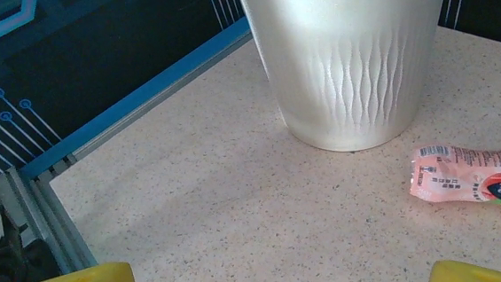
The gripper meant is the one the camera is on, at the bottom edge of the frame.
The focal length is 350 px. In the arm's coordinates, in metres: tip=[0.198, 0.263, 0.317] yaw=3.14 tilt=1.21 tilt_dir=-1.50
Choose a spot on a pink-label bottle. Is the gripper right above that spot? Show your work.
Pink-label bottle: pixel (482, 176)
Spot straight below the gripper: below the image
Offset right in the image: about 0.182 m
Offset up in the image: about 0.199 m
Image right, in the arm's axes = (cos(yaw), sin(yaw)) = (cos(3.14), sin(3.14)) = (-1.000, 0.002)
Image up, in the arm's axes = (-sin(yaw), cos(yaw)) = (-0.002, -1.000)
Move = offset right * image right + offset up * image up = 0.182 * (-1.000, 0.002) + 0.199 * (-0.002, -1.000) = (-0.182, -0.199) m
New position = tip + move = (0.198, 0.263) + (-0.182, -0.199) = (0.016, 0.064) m
Distance to move = sqrt((-0.182)^2 + (-0.199)^2) = 0.270 m
Lined up (within 0.02 m)? 0.270 >= 0.02, so no
